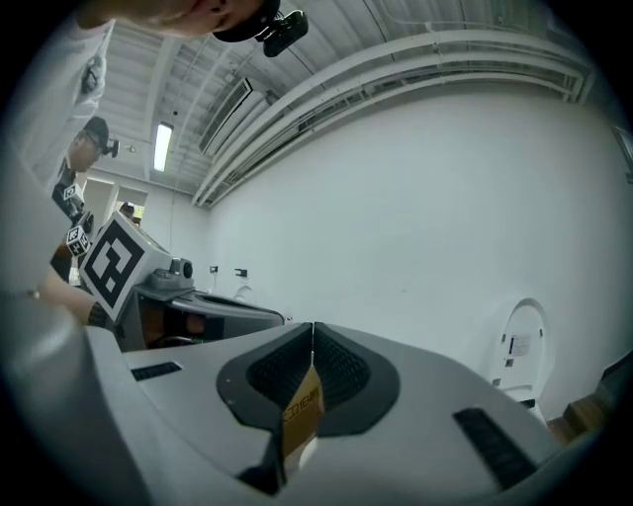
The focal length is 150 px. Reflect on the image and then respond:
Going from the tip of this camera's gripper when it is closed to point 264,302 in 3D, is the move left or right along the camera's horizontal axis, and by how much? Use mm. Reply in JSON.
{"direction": "left", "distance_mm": 543}

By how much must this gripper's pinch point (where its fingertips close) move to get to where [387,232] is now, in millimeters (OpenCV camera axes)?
(431, -168, 754)

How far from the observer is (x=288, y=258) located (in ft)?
4.361

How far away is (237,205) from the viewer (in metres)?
2.161

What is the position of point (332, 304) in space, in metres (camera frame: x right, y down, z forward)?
(0.108, 0.376, 1.017)

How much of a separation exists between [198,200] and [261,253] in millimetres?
2792

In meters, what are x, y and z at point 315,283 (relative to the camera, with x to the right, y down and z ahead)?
(-0.019, 0.241, 1.124)

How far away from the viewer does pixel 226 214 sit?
95.83 inches

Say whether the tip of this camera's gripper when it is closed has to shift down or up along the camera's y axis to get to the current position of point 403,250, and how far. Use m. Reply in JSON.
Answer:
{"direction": "up", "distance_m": 0.059}

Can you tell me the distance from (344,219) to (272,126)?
1209 mm

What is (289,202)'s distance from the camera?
142.2cm

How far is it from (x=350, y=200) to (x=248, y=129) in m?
1.311

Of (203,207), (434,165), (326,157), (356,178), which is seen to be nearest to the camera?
(434,165)

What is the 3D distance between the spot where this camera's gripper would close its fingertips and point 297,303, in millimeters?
1176

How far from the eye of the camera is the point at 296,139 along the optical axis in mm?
1343

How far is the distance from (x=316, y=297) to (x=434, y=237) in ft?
2.887

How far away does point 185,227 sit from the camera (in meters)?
2.693

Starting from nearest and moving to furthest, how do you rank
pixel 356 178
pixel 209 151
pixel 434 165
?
pixel 434 165, pixel 356 178, pixel 209 151

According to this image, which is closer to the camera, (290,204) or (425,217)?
(425,217)

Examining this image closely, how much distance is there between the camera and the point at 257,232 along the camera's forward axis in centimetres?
168.9

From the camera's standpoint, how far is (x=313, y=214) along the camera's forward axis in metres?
1.224

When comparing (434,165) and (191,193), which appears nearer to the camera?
(434,165)

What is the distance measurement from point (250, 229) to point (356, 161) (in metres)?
1.435

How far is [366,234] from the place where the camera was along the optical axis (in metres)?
0.937

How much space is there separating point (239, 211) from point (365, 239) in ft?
6.343

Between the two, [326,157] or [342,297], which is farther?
[326,157]

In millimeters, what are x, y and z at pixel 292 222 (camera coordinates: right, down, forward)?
(-234, -267, 1359)
